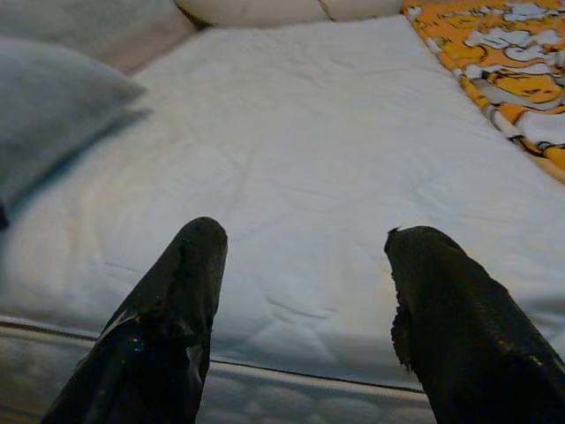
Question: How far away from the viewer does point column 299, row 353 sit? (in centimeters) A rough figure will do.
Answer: 33

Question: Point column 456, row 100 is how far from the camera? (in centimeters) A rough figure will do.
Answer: 59

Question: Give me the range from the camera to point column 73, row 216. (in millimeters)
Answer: 425

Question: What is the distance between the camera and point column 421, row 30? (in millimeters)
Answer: 931

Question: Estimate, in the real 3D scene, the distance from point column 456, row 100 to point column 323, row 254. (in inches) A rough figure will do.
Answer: 16

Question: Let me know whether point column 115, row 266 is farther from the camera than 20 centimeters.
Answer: Yes.

